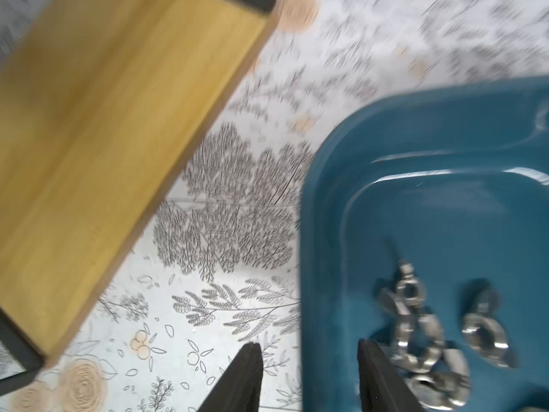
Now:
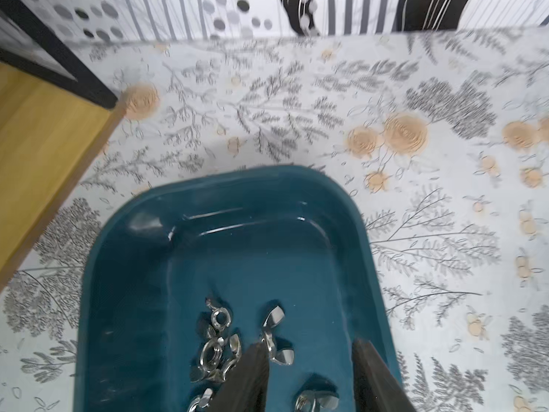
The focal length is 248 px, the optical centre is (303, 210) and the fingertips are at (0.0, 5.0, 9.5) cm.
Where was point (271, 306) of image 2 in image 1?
[479, 286]
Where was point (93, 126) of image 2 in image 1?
[246, 36]
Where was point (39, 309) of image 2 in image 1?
[188, 245]
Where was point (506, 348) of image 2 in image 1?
out of view
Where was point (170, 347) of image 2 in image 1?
[346, 315]
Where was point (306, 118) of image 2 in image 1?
[526, 35]
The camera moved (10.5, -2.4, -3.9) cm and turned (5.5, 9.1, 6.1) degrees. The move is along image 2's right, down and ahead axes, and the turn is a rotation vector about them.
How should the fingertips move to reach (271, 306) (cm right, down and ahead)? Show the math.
In image 1: (479, 286)
Lens distortion: small
Without the rotation = (479, 286) rotated by (-5.5, -9.1, -6.1) degrees = (437, 288)
Parallax in x = 437 - 271 = 166 px
Pixels from centre = 437 - 303 = 134 px
Depth = (focal length * move right - pixels from centre * move ahead) / parallax = (248 * 10.5 - 134 * (-3.9)) / 166 = (2604 - (-522.6)) / 166 = 3126.6 / 166 = 18.8 cm
Right of the camera ≈ -2.4 cm
Down from the camera ≈ 6.8 cm
Offset = (right, down, depth) - fingertips = (-2.4, 6.8, 18.8) - (0.0, 5.0, 9.5) = (-2.4, 1.8, 9.3) cm
Would the fingertips close on that exact spot? no
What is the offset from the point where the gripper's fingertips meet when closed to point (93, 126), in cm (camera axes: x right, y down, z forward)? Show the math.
In image 1: (246, 36)
Lens distortion: small
Without the rotation = (246, 36) rotated by (-5.5, -9.1, -6.1) degrees = (190, 70)
Parallax in x = 190 - 93 = 97 px
Pixels from centre = 190 - 303 = -113 px
Depth = (focal length * move right - pixels from centre * move ahead) / parallax = (248 * 10.5 - (-113) * (-3.9)) / 97 = (2604 - 440.7) / 97 = 2163.3 / 97 = 22.3 cm
Right of the camera ≈ -18.9 cm
Down from the camera ≈ -7.1 cm
Offset = (right, down, depth) - fingertips = (-18.9, -7.1, 22.3) - (0.0, 5.0, 9.5) = (-18.9, -12.1, 12.8) cm
Would the fingertips close on that exact spot? no
